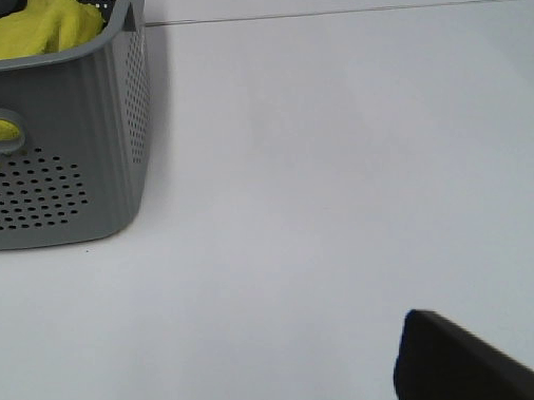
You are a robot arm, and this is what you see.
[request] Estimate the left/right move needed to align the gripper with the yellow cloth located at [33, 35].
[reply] Just about 13.1 cm to the left.
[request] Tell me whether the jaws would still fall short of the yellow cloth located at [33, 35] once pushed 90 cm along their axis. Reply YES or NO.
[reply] NO
